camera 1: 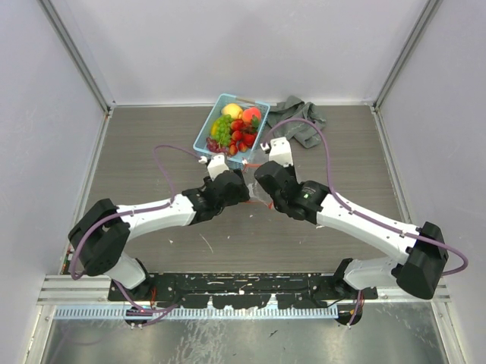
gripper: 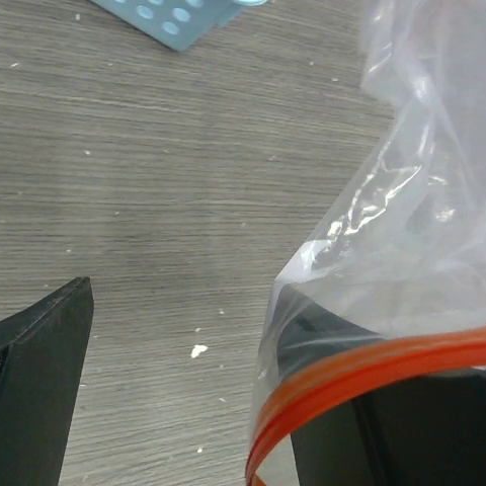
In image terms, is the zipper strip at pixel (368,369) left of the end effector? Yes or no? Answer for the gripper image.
no

